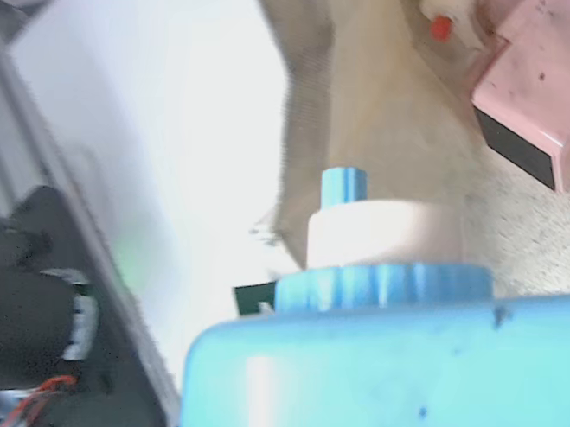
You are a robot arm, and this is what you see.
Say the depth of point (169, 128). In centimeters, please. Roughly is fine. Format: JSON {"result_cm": 42}
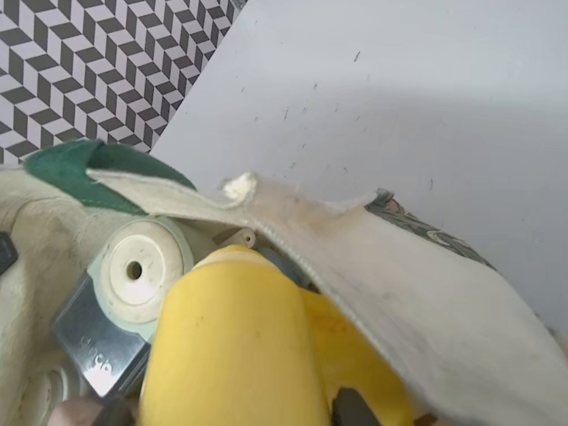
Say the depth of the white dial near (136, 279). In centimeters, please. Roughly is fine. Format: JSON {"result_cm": 17}
